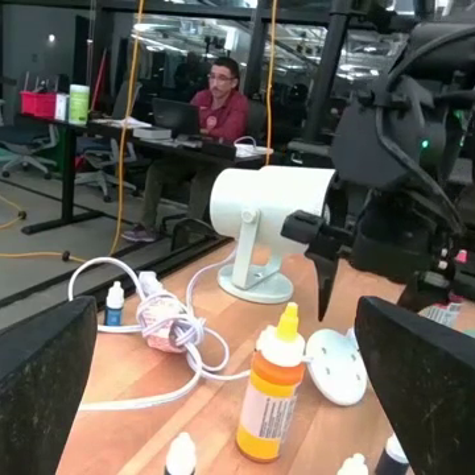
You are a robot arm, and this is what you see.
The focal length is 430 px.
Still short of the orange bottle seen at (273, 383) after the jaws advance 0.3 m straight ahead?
No.
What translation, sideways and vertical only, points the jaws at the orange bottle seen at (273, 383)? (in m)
I'd say 0.044 m to the right and 0.129 m down.
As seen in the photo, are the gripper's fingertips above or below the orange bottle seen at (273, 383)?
The gripper's fingertips appear above the orange bottle seen at (273, 383) in the photo.
